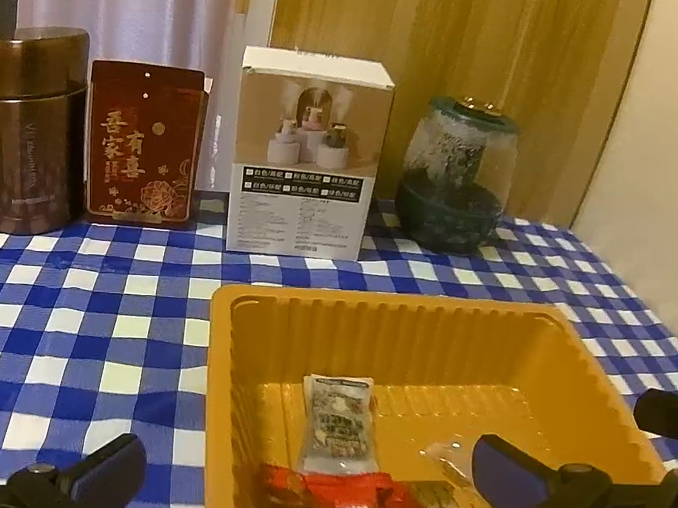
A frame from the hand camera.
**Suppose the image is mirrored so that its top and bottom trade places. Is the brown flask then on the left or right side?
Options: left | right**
left

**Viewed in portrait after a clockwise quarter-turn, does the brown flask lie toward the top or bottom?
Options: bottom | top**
top

